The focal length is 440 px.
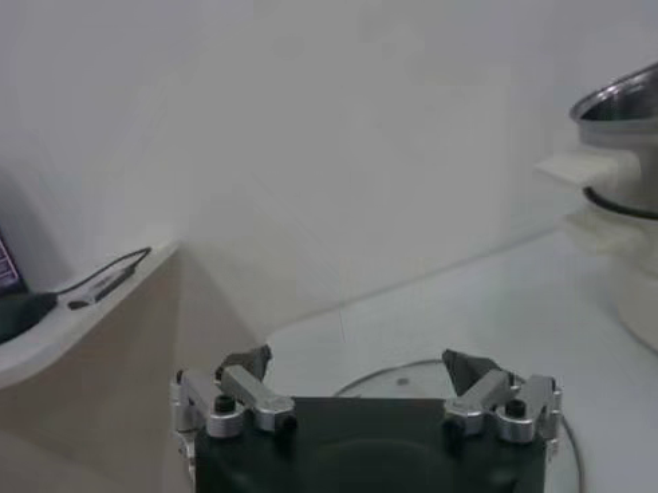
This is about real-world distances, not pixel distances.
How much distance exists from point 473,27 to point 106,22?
0.508 m

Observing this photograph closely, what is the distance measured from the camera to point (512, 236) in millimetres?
683

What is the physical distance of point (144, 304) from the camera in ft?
2.503

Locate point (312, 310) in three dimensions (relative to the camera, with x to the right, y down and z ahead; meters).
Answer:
(-0.027, 0.107, 0.746)

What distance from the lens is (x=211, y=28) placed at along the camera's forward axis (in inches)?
24.16

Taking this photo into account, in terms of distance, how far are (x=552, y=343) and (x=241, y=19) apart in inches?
22.30

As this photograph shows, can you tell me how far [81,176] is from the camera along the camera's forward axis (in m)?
0.697

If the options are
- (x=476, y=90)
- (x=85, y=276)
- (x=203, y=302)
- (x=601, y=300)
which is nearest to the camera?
(x=601, y=300)

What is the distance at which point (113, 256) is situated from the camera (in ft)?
2.410

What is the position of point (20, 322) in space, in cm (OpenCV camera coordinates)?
(-35.4, 8.7, 51.2)

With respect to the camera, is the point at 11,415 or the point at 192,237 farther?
the point at 11,415

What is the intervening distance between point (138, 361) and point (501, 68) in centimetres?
76.4

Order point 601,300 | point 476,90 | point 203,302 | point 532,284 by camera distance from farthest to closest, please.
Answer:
point 203,302, point 476,90, point 532,284, point 601,300

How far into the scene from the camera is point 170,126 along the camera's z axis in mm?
663

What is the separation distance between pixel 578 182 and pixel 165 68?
1.847 ft

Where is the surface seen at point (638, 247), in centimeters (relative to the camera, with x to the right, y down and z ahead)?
(24.4, 0.1, 33.7)

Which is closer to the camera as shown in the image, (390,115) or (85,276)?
(390,115)

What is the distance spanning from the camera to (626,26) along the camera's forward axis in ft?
1.892

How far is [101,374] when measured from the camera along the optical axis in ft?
2.671

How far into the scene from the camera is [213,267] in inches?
28.88

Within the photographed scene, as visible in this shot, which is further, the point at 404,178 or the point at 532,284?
the point at 404,178

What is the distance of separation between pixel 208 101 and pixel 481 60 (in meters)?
0.393

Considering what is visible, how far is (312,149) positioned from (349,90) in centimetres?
9.9
